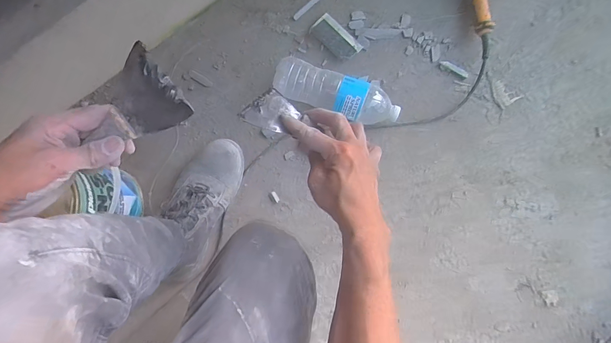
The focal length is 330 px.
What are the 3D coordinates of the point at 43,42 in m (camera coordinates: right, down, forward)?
(-0.427, -0.211, 0.535)

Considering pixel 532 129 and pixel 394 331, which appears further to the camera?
pixel 532 129

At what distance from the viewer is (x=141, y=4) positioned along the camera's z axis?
600 millimetres

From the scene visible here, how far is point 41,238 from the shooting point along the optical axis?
8.52 inches

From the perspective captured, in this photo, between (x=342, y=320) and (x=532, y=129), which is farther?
(x=532, y=129)

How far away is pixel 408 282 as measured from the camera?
0.65 m

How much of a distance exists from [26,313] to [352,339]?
0.26 m

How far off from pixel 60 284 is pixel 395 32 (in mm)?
717

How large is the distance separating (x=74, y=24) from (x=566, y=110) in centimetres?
95.1

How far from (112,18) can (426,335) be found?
82.7cm

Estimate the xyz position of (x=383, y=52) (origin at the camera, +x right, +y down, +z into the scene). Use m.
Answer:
(0.167, -0.257, 0.705)

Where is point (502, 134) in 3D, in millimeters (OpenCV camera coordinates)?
(408, -76, 681)

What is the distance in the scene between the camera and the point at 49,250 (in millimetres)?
212

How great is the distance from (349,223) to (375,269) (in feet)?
0.17

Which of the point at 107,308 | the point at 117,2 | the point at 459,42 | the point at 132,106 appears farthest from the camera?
the point at 459,42

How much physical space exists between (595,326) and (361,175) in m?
0.64

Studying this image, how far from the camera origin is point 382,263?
347 mm

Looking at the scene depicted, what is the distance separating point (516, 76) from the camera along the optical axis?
2.290 feet

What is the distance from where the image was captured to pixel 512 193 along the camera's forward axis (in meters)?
0.67

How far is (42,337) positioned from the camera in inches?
7.34

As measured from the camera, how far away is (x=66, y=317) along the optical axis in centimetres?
20.0

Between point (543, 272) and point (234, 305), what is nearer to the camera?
point (234, 305)

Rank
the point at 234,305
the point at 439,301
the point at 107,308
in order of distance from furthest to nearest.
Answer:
the point at 439,301, the point at 234,305, the point at 107,308
